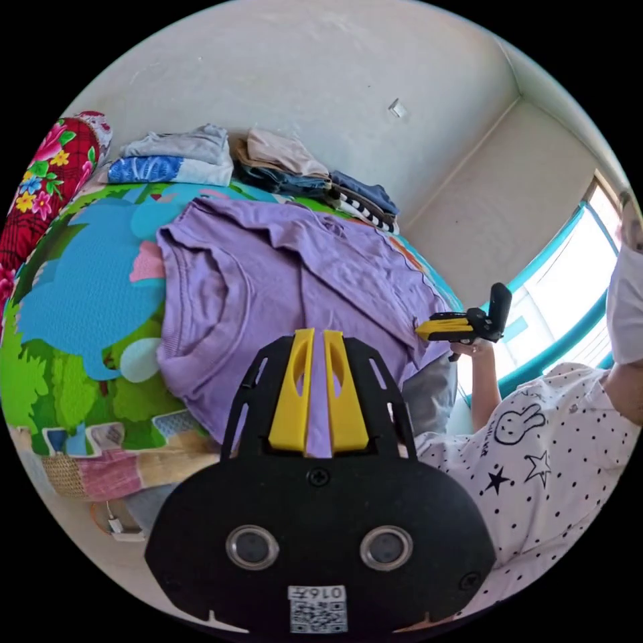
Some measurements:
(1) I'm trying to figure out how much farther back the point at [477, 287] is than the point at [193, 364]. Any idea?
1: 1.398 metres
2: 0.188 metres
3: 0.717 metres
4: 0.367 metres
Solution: 1
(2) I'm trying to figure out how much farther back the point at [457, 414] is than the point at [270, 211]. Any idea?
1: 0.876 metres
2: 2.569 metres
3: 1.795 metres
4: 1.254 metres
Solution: 4
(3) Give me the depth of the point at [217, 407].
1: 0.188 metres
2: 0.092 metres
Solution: 1
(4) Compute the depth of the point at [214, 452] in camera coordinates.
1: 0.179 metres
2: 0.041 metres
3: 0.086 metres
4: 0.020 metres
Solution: 1
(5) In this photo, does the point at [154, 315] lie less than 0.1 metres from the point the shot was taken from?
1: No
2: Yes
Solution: 1
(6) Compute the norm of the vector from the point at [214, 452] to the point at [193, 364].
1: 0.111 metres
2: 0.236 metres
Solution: 1
